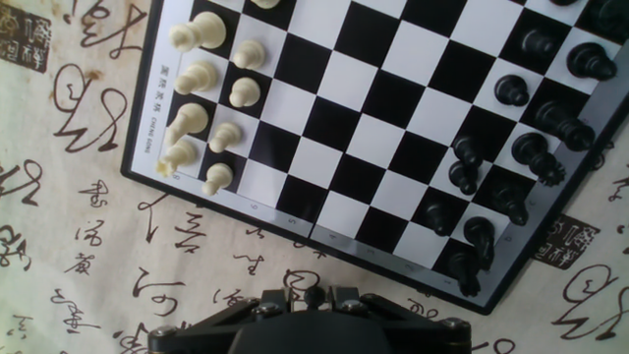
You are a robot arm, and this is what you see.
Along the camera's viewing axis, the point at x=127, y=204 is 268 mm out.
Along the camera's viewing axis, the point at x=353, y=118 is 215 mm out.
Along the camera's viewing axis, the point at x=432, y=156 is 217 mm out.
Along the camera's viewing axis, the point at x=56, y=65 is 240 mm out.
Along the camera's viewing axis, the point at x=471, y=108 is 205 mm out.
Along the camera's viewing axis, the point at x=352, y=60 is 204 mm out.
